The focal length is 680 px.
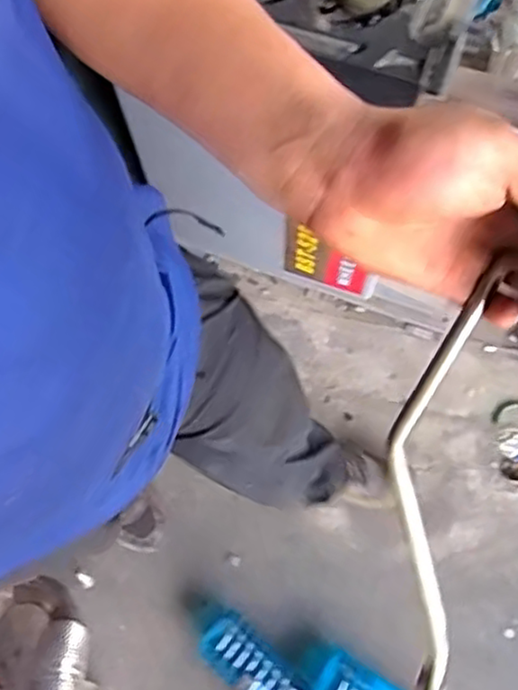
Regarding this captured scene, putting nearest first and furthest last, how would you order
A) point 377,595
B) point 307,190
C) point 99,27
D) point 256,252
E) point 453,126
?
point 453,126 < point 307,190 < point 99,27 < point 377,595 < point 256,252

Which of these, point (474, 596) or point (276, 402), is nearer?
point (276, 402)

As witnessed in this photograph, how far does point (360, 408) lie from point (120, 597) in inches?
22.81

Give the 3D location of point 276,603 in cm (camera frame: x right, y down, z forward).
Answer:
(3.2, 47.4, 132.9)

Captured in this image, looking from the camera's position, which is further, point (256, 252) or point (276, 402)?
point (256, 252)

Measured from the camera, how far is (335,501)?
1326 mm

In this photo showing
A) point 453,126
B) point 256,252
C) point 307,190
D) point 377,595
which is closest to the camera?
point 453,126

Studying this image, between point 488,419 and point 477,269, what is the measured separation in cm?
113.8

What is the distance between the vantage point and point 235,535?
1.357 meters

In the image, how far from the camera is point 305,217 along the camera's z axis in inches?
12.64

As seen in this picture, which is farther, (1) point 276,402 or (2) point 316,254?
(2) point 316,254

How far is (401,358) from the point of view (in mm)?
1484

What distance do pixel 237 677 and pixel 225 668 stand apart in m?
0.027

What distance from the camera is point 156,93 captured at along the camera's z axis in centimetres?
34.6

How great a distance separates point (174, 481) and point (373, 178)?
1.152 m

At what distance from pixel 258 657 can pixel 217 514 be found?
0.255 metres

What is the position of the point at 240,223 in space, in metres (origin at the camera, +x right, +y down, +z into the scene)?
(-0.038, -0.253, 1.394)

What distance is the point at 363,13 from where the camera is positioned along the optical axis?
0.780 m

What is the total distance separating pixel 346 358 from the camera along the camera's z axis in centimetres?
145.3

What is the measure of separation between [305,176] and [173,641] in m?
1.213

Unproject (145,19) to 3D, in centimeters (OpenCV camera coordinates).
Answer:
(-5.8, -16.6, 33.0)

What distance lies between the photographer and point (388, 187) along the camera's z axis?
278 mm

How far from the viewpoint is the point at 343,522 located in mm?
1327
